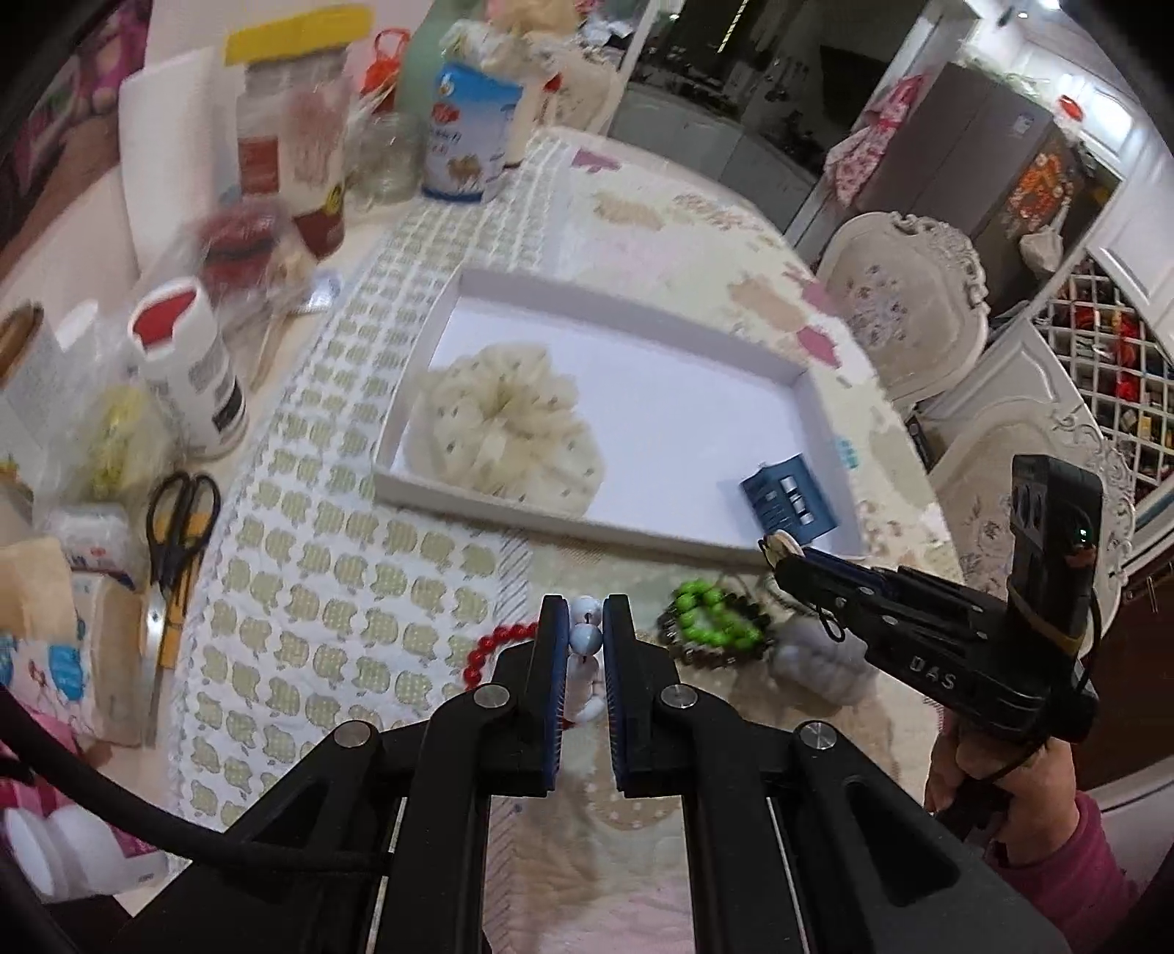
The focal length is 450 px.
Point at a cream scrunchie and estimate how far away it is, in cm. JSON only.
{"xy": [507, 426], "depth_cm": 26.2}
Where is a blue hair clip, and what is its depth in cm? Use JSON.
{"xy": [789, 500], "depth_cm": 31.4}
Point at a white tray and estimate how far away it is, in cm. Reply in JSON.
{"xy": [566, 309], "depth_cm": 36.1}
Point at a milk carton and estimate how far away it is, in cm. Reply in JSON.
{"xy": [463, 133], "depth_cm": 36.2}
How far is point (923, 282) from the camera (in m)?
0.677
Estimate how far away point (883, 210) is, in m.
1.323
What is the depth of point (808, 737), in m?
0.060
